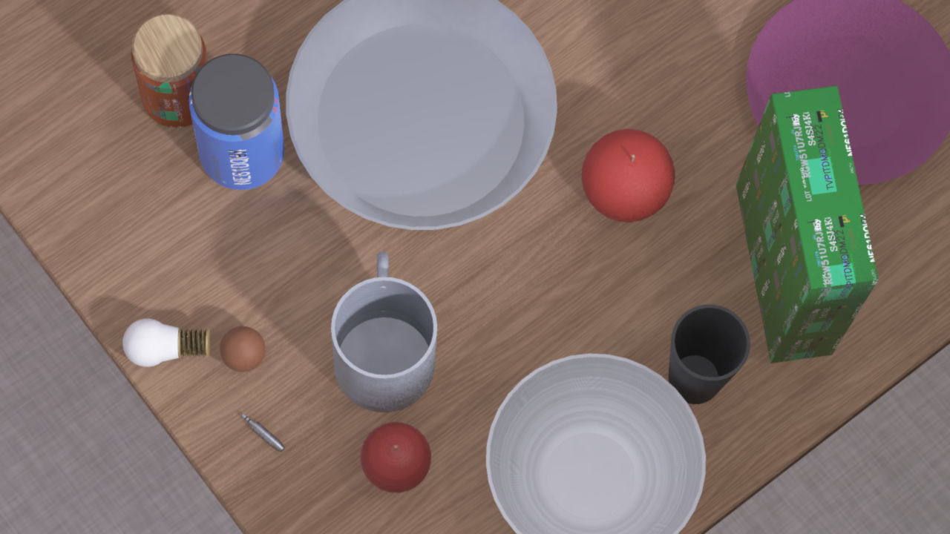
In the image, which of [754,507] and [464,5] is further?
[754,507]

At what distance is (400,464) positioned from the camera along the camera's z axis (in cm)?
207.0

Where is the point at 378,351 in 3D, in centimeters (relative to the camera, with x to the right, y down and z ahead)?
(-8.4, 7.3, 215.2)

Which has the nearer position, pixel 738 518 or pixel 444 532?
pixel 444 532

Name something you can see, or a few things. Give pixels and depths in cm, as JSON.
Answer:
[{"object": "jar", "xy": [237, 122], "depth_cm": 206.3}, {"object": "box", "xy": [805, 225], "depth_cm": 197.5}]

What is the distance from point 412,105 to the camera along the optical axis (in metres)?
2.23

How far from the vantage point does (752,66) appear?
2232 mm

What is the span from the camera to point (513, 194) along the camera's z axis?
215.8cm

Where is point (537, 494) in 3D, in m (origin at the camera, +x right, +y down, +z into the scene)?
(0.054, 0.195, 2.114)

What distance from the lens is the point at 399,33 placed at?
2246 mm

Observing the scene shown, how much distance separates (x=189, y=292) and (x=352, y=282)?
14.3cm

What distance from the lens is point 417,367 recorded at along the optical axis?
2040mm

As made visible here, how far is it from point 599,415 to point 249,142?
38.2 centimetres

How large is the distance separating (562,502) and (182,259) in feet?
1.30

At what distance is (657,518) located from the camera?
209.5cm

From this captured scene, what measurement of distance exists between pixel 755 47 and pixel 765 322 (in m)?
0.26

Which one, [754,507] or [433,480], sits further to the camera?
[754,507]

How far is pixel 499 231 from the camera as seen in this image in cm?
219.4
